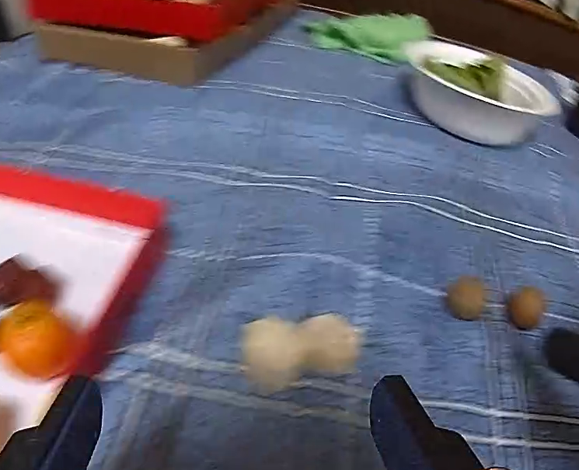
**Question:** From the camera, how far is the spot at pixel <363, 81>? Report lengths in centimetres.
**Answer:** around 46.5 cm

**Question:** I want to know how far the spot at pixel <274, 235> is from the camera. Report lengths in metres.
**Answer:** around 0.267 m

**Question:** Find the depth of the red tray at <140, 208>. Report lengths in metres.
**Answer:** around 0.237 m

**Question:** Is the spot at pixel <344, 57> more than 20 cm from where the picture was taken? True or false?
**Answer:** true

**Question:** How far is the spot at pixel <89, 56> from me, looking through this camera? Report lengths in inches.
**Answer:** around 16.8 in

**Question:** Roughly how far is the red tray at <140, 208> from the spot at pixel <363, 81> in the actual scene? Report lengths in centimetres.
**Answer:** around 30.9 cm

